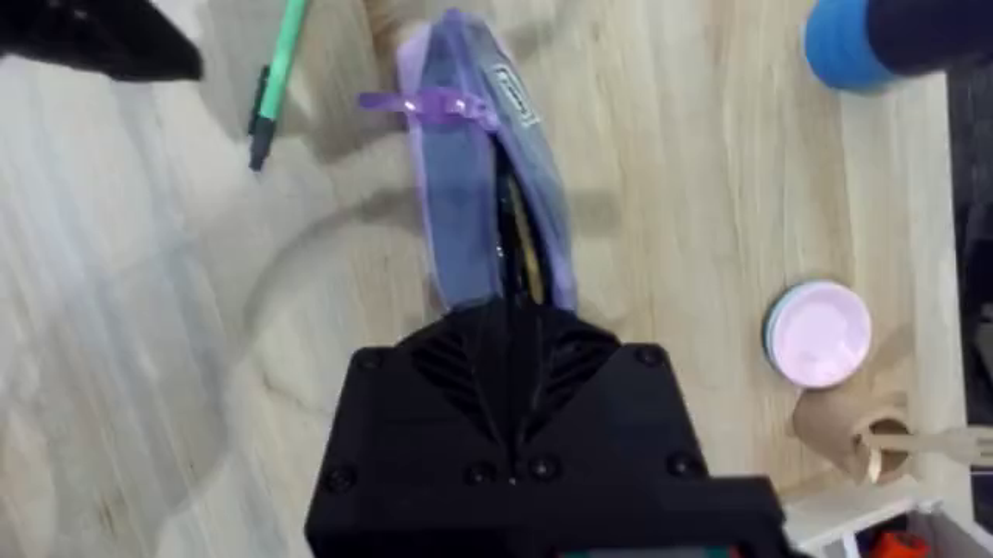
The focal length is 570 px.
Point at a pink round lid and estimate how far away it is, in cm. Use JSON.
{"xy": [818, 326], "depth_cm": 42.7}
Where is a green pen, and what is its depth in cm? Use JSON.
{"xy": [273, 79], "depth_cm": 35.0}
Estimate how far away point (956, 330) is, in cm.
45.6
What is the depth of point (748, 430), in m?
0.442
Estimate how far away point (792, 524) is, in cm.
43.3
